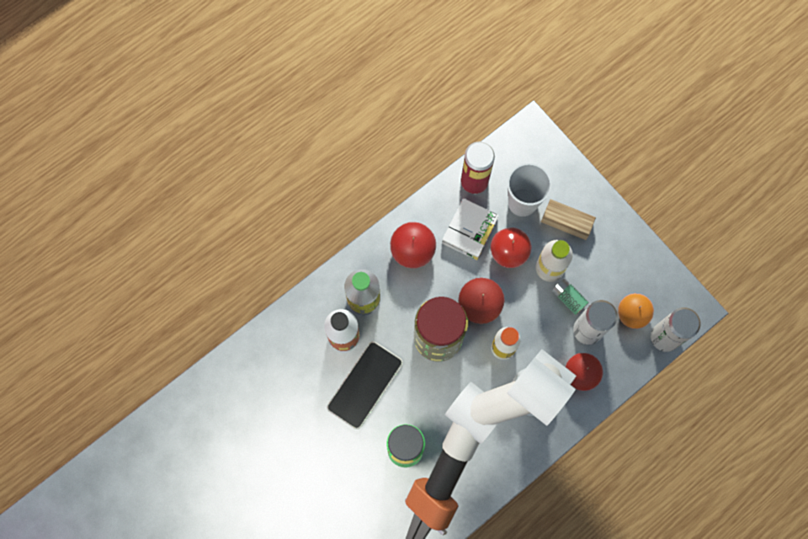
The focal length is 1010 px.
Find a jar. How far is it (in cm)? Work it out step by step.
Position in the image: (405, 445)
Edge pixels: (405, 424), (405, 466)
Apparent size = 466 - 424 = 42 px
Physical size ~ 6.9 cm
Distance = focal length * physical size / apparent size = 1010 * 6.9 / 42 = 165.9 cm
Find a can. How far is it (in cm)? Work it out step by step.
Position in the image: (675, 329)
Edge pixels: (667, 317), (683, 342)
Apparent size = sqrt((683 - 667)**2 + (342 - 317)**2) = 30 px
Physical size ~ 5.0 cm
Distance = focal length * physical size / apparent size = 1010 * 5.0 / 30 = 168.3 cm
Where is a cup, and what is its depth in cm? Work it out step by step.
Position in the image: (528, 189)
Edge pixels: (529, 163), (529, 215)
Apparent size = 215 - 163 = 52 px
Physical size ~ 9.1 cm
Distance = focal length * physical size / apparent size = 1010 * 9.1 / 52 = 176.8 cm
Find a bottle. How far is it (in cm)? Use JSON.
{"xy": [554, 260], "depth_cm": 173.0}
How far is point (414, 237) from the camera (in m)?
1.769
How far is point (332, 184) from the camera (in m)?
2.508
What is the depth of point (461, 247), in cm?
181.8
